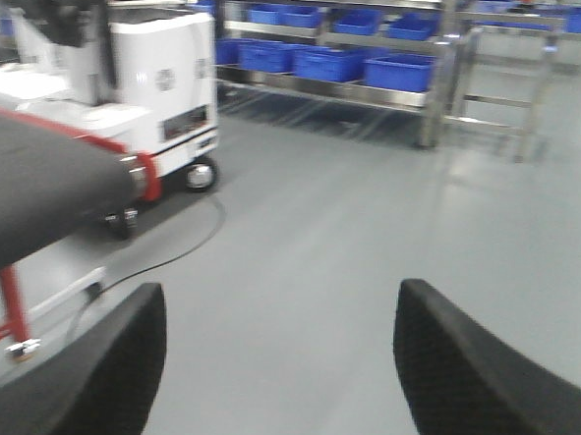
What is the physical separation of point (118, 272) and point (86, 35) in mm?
889

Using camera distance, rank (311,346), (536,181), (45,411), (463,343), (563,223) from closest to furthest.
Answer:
(45,411), (463,343), (311,346), (563,223), (536,181)

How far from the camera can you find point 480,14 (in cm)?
255.4

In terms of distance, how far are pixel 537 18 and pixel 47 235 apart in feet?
8.362

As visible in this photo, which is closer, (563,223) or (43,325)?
(43,325)

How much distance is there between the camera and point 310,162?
2.756m

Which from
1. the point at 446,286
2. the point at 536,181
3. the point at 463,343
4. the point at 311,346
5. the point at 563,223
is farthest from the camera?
the point at 536,181

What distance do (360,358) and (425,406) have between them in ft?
4.674

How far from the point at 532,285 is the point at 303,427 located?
3.371 feet

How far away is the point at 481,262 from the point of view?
190.8 centimetres

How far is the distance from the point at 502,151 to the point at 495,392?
312.3cm

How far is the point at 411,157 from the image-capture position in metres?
2.834

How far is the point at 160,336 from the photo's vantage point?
4.53 inches

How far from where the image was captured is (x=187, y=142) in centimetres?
217.8

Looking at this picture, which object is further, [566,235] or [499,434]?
[566,235]

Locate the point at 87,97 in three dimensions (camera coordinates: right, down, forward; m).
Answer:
(-0.804, -0.475, 1.896)

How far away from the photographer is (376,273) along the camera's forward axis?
72.34 inches

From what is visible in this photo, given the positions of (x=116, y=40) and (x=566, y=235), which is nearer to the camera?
(x=116, y=40)

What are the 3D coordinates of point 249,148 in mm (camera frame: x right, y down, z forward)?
(-252, -420, 2939)

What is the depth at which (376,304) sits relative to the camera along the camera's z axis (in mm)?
1681

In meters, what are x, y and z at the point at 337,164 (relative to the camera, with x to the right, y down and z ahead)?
(0.268, -0.301, 2.743)

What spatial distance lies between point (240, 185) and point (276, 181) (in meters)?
0.193

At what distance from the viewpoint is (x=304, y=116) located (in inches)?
137.98
